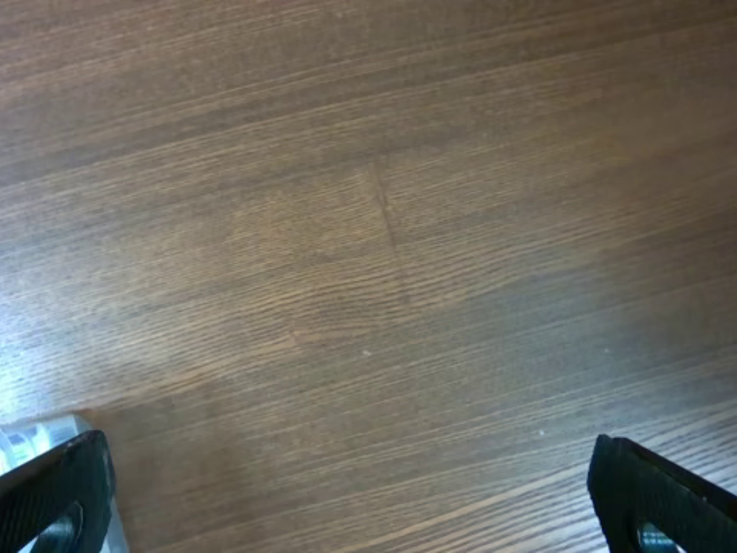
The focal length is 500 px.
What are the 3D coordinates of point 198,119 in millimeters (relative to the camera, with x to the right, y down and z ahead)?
(-108, -100, 314)

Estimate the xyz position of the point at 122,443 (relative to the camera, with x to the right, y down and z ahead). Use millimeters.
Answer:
(-144, 97, 288)

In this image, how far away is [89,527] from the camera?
8.5 centimetres

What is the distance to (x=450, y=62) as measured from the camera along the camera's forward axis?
1.094 feet

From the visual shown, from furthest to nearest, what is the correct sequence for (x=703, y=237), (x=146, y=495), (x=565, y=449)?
(x=703, y=237)
(x=565, y=449)
(x=146, y=495)

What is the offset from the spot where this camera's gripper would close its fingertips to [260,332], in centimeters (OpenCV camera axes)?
(-6.5, -0.1, 20.7)

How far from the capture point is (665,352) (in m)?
0.322

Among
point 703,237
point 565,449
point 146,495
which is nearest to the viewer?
point 146,495

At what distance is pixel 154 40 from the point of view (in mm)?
318

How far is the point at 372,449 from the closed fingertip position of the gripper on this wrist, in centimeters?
21.6

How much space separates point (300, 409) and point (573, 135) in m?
0.252

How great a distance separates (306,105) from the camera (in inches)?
12.66

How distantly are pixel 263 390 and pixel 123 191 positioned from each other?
15.0 cm

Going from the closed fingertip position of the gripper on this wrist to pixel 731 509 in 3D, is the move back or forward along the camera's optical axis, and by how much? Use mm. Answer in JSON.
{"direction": "back", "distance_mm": 30}

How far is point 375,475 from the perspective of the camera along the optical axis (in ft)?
0.978

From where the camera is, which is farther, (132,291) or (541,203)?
(541,203)

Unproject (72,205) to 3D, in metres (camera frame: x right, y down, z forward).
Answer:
(-0.181, -0.044, 0.302)

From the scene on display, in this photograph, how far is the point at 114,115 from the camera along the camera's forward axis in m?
0.310

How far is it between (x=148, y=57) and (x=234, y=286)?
159 mm

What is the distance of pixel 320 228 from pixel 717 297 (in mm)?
267

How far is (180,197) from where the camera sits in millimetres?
308

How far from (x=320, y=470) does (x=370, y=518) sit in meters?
0.041

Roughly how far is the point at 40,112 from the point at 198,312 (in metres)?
0.161

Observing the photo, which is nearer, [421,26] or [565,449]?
[565,449]

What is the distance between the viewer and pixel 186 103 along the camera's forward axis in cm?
31.5

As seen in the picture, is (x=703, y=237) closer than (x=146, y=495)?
No

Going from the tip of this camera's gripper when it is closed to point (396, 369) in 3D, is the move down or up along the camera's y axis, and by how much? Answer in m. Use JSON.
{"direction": "down", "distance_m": 0.022}
